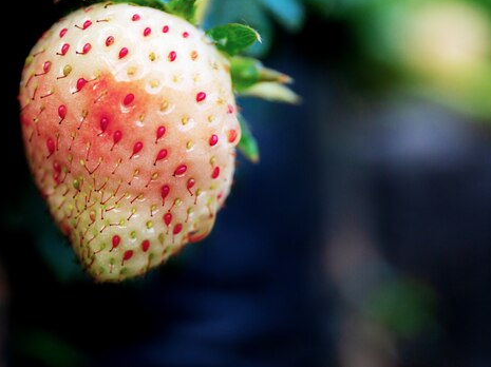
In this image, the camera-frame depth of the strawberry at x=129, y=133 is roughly 0.135 m.
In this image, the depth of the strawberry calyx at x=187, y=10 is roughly 0.142 m.
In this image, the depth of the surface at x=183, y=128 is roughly 0.137 m.
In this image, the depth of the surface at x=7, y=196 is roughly 0.197 m.
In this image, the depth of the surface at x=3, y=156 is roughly 0.188 m.
